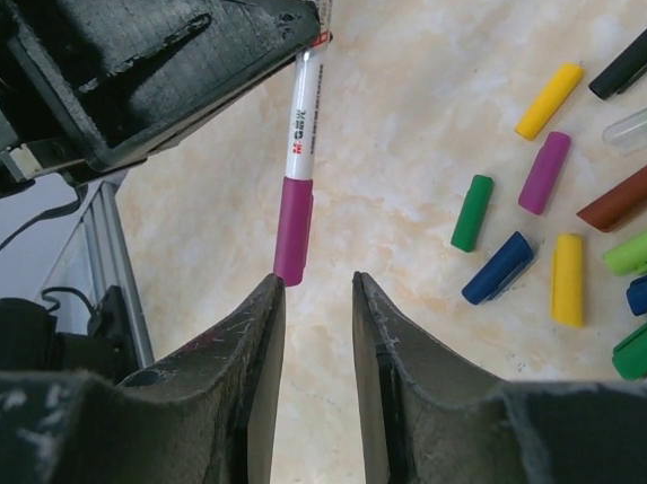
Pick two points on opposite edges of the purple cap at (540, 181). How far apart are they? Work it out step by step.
Actual size ≈ 4.1 cm
Opposite edges: (529, 210), (561, 133)
Size in the image = √((561 − 529)² + (210 − 133)²) = 83 px
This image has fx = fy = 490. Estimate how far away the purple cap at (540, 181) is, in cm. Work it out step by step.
Depth = focal length × actual size / size in the image = 490 × 4.1 / 83 = 24.2 cm
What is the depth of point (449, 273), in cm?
26.8
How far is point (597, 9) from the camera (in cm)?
25.0
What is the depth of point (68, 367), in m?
0.447
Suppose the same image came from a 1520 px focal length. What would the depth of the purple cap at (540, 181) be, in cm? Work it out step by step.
Depth = focal length × actual size / size in the image = 1520 × 4.1 / 83 = 75.1 cm
